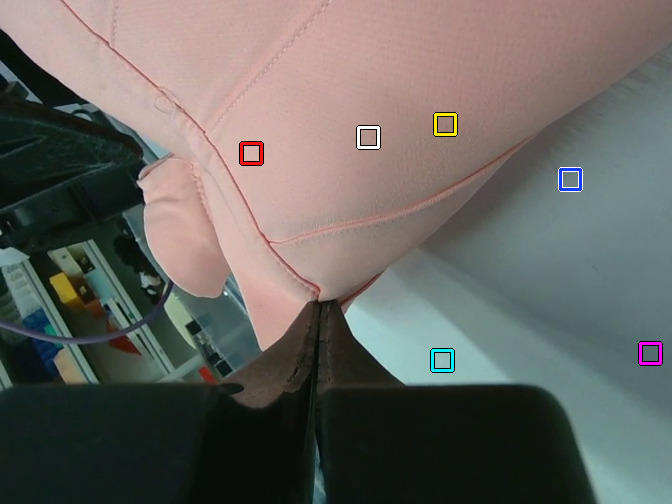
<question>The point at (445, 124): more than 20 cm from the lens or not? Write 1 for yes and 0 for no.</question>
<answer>0</answer>
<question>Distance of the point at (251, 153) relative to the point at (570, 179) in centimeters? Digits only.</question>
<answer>9.7</answer>
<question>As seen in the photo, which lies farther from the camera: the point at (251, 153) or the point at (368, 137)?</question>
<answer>point at (251, 153)</answer>
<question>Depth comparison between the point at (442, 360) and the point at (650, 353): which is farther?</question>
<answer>point at (442, 360)</answer>
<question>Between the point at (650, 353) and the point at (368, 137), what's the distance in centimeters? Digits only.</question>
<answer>8.8</answer>
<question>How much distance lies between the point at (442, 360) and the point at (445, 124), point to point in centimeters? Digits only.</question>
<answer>11.6</answer>
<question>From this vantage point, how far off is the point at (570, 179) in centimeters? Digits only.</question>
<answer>9.1</answer>
